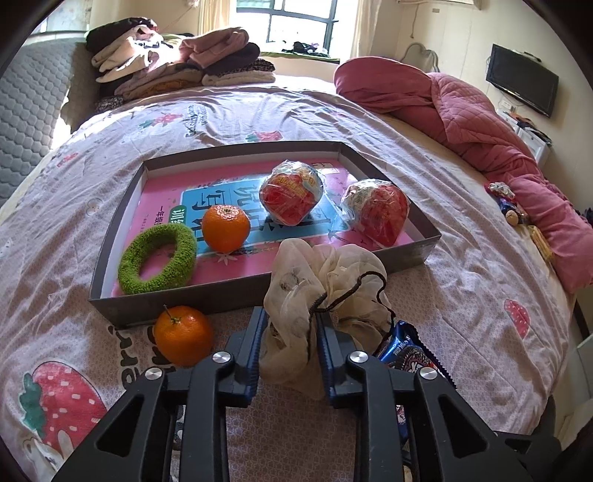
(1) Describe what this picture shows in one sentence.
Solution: A black gripper reaches over a bed with a strawberry-patterned sheet, where a shallow grey-edged tray and several small items lie, with folded clothes, a pink quilt and a window behind.
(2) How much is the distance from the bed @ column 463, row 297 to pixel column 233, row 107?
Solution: My estimate is 62.9 centimeters.
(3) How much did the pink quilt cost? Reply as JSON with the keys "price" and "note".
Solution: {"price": null, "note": "The price of the quilt can't be told from the photo."}
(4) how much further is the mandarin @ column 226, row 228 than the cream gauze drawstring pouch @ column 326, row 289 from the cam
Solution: By about 5.6 centimeters.
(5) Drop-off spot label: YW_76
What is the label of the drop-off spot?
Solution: The drop-off spot's label is YW_76.
